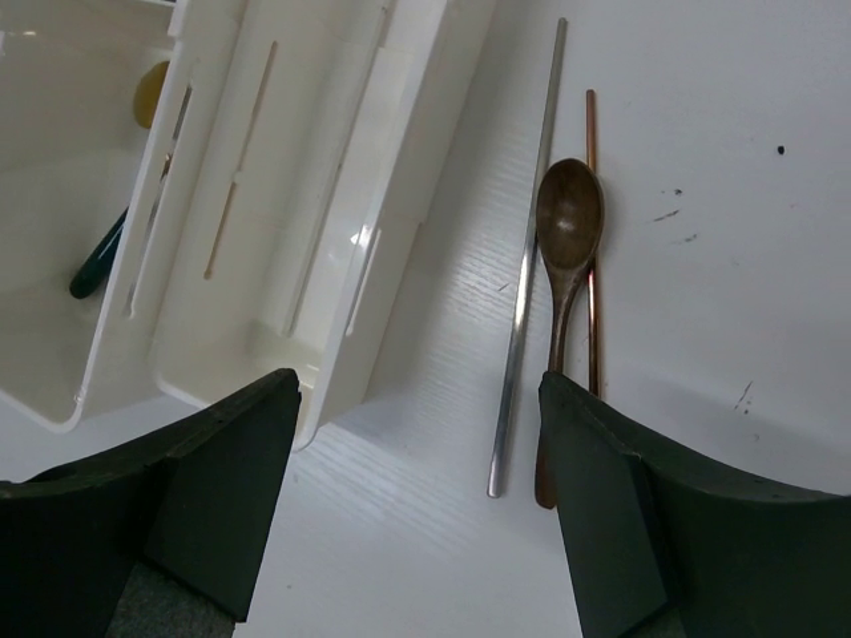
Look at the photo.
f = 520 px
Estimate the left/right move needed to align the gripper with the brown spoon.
It's 2.5 inches right.
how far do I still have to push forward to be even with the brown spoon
4.0 inches along the approach axis.
